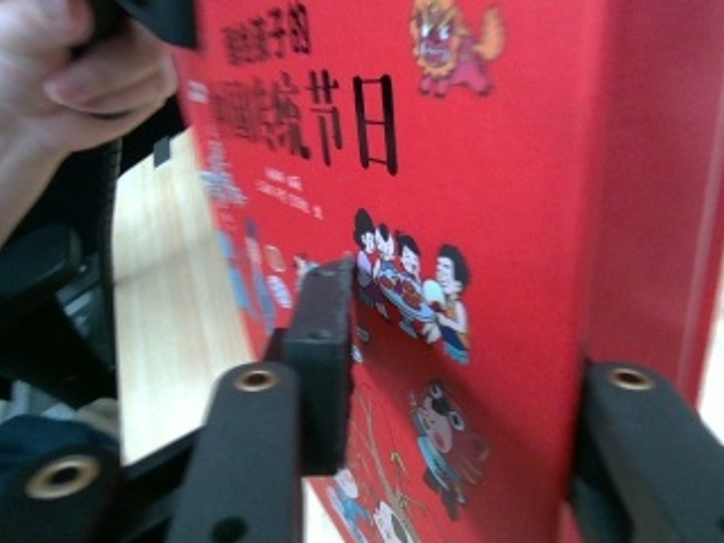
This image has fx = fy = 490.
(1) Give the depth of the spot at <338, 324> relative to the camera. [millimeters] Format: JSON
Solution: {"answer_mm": 77}
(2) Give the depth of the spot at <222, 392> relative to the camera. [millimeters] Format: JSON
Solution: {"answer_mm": 66}
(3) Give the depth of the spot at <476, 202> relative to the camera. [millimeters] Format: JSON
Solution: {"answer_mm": 66}
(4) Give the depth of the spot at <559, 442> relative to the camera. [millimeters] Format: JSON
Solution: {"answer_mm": 67}
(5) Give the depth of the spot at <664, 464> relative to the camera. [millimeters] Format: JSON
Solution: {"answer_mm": 53}
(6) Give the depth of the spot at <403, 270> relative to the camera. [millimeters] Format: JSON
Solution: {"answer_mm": 86}
